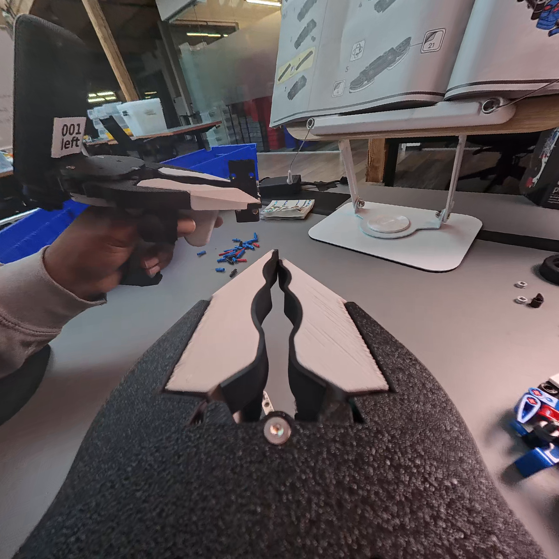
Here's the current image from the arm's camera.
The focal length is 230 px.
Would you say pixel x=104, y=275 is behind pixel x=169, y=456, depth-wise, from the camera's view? Yes.
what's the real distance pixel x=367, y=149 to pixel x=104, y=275 435.7 cm.
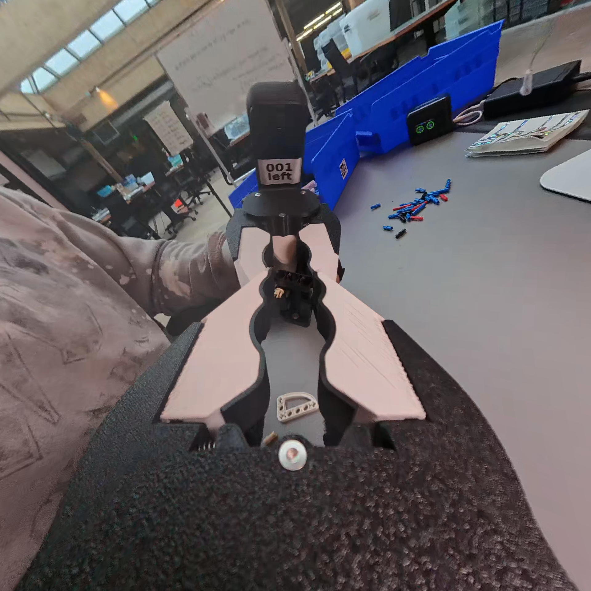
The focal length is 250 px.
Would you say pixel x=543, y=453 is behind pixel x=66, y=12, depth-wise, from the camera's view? No.
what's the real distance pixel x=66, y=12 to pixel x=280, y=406 614.4 cm.
